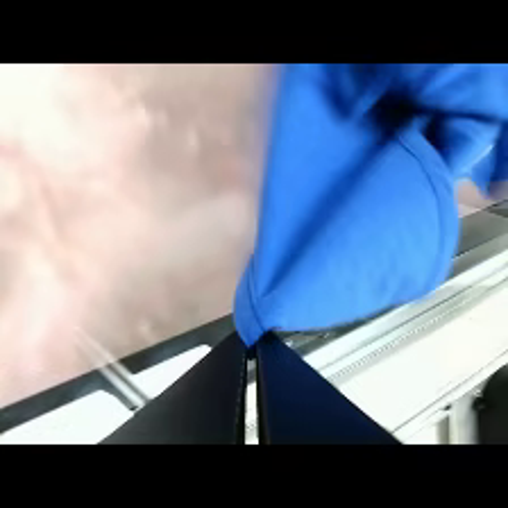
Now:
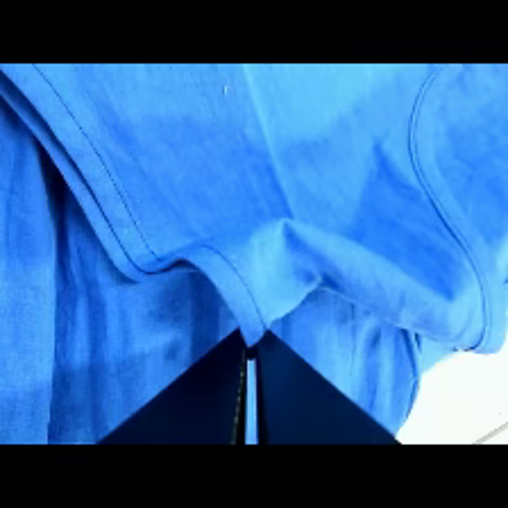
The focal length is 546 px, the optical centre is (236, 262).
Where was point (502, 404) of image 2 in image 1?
[399, 407]
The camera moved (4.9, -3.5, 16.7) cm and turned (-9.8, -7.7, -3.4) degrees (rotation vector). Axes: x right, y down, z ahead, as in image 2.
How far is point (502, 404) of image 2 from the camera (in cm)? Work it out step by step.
In image 1: (399, 407)
Lens distortion: small
With the camera's turn undone = (399, 407) rotated by (9.8, 7.7, 3.4) degrees = (470, 327)
Disparity in y = 327 - 404 = -77 px
Pixels from centre = 327 - 262 = 65 px
Depth = (focal length * move down - pixels from centre * move ahead) / disparity = (546 * (-3.5) - 65 * 16.7) / (-77) = (-1911 - 1085.5) / (-77) = -2996.5 / (-77) = 38.9 cm
